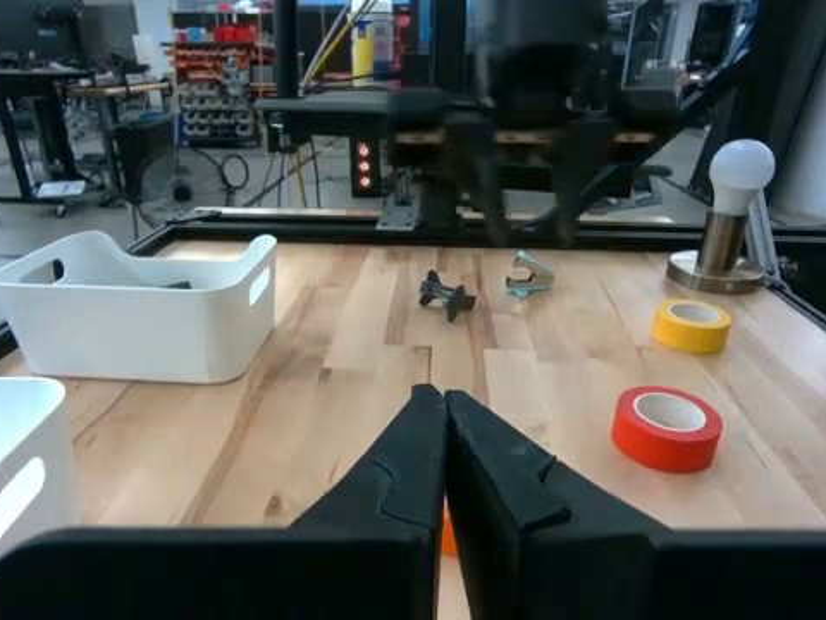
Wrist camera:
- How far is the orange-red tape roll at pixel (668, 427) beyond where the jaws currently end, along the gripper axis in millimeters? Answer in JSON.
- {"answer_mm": 237}
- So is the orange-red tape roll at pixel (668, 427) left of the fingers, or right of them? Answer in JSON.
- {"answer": "right"}
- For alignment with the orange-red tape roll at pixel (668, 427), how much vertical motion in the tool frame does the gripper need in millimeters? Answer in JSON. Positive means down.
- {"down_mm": 148}
